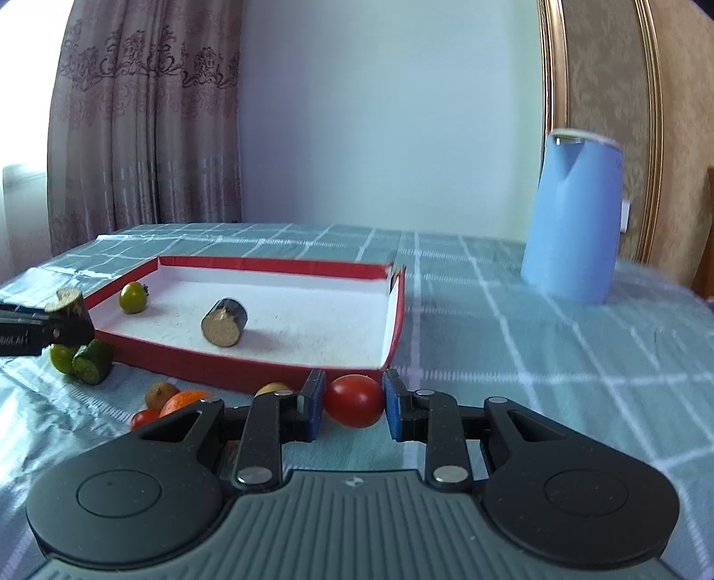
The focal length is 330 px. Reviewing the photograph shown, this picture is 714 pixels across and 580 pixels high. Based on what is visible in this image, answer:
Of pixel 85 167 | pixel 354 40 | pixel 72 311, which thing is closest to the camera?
pixel 72 311

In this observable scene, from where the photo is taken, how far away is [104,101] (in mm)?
715

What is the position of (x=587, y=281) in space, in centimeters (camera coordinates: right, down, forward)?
(31.8, -2.2, 37.3)

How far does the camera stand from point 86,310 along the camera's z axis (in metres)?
0.19

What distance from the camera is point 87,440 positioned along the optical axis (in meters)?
0.15

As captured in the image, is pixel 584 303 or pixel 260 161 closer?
pixel 584 303

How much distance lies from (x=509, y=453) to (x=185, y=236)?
67.3 centimetres

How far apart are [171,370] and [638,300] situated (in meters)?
0.63

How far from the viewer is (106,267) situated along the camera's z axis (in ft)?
1.52

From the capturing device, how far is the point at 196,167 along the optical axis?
3.995 ft

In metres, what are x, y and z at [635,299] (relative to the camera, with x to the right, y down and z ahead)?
(0.458, 0.003, 0.398)

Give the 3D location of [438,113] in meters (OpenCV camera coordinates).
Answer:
(0.287, -0.615, 0.977)

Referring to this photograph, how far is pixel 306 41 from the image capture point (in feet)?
3.41

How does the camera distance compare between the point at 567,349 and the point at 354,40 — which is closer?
the point at 567,349

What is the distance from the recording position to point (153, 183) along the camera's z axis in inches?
39.99

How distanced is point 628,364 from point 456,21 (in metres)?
1.16

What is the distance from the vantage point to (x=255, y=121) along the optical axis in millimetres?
1261

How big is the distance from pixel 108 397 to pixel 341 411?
0.669ft

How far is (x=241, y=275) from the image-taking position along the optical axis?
39.2 cm

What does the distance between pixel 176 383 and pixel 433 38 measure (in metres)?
1.23

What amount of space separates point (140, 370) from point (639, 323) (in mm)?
565

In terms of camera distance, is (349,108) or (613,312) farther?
(349,108)

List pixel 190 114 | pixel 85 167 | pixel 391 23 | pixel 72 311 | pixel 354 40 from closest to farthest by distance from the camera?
pixel 72 311, pixel 85 167, pixel 391 23, pixel 354 40, pixel 190 114
